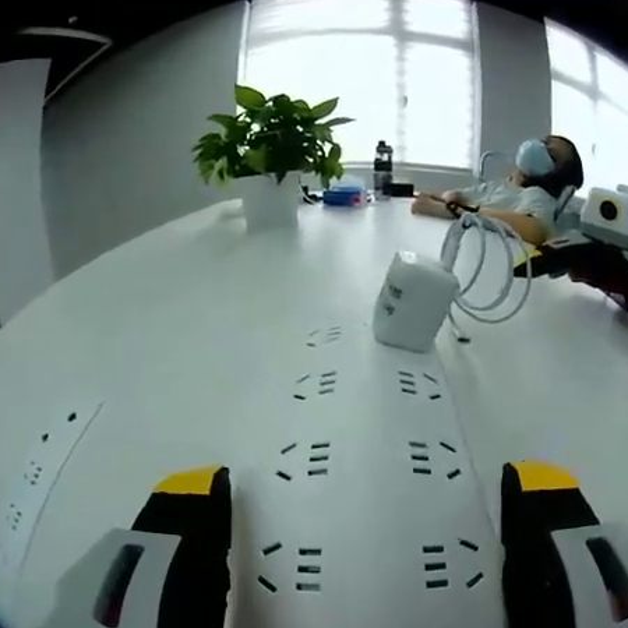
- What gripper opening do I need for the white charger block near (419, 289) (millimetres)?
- About 38mm.
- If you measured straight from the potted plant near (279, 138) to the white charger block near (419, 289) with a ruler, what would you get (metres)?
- About 0.542m.
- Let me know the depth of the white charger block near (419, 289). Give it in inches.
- About 6.1in.
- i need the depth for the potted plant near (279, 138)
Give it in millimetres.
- About 496mm.
